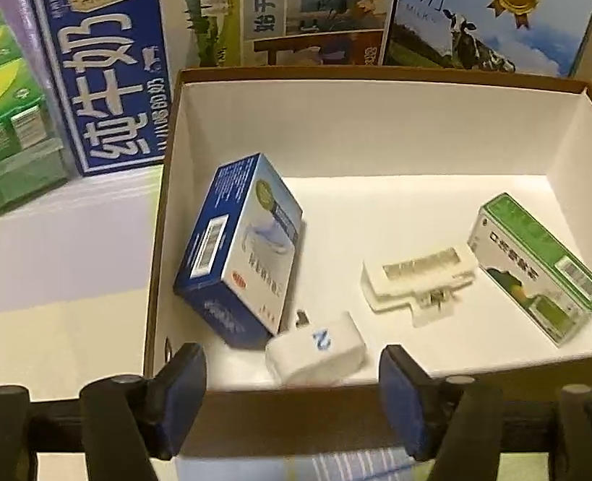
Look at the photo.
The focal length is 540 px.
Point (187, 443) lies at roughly 29 centimeters from the camera.
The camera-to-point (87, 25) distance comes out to 35 centimeters.
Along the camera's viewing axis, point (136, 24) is 36 centimeters out.
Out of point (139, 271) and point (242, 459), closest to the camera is point (242, 459).
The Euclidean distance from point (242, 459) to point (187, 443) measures 5 centimeters.
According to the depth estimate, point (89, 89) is 39 centimeters from the camera.
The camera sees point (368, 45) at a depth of 43 centimeters.
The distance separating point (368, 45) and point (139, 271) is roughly 26 centimeters.
